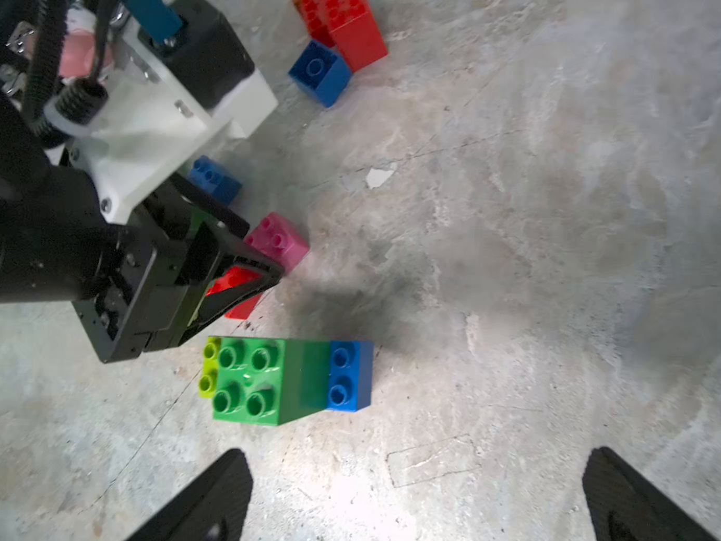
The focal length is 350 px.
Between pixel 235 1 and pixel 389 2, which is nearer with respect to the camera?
pixel 389 2

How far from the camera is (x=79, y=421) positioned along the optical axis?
316 mm

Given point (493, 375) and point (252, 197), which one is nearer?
point (493, 375)

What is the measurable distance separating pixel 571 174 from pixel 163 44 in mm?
221

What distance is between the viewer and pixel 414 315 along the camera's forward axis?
22.9cm

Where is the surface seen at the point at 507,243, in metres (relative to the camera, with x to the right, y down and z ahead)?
(0.095, -0.016, 0.215)

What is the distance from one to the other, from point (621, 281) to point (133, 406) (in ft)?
1.163

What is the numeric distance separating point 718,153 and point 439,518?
0.848 feet

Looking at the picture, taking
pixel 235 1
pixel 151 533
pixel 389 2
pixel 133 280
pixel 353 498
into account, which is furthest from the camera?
pixel 235 1

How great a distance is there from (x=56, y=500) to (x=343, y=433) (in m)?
0.244

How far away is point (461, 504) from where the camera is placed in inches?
7.82

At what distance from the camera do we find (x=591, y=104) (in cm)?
21.0

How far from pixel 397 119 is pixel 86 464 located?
1.125 feet

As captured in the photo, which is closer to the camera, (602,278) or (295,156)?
(602,278)

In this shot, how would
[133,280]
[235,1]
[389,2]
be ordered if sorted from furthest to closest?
[235,1]
[389,2]
[133,280]

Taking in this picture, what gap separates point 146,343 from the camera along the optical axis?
0.194 meters

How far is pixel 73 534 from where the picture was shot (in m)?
0.298

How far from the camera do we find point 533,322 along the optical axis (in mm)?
201

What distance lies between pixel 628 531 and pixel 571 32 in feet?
0.890

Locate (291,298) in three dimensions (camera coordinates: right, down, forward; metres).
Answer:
(-0.047, 0.019, 0.265)

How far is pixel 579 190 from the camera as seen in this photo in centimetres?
20.4

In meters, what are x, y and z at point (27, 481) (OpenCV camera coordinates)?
(-0.262, 0.158, 0.324)

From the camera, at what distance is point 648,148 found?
0.193 metres
